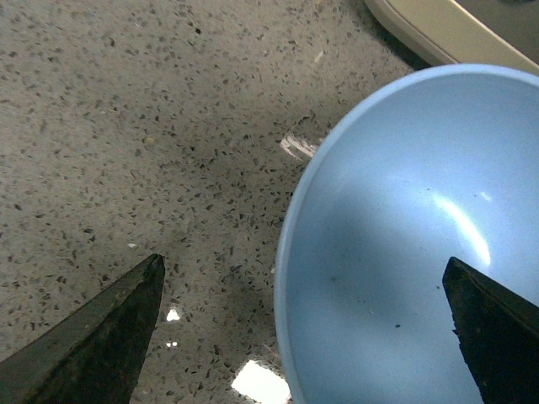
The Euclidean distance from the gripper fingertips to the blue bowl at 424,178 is 0.072 meters.
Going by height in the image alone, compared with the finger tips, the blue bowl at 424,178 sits higher.
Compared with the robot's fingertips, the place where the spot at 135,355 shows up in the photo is lower.
